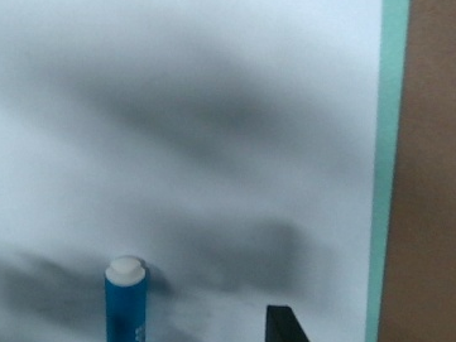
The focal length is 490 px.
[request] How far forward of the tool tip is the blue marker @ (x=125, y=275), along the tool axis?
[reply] Around 2.4cm to go.
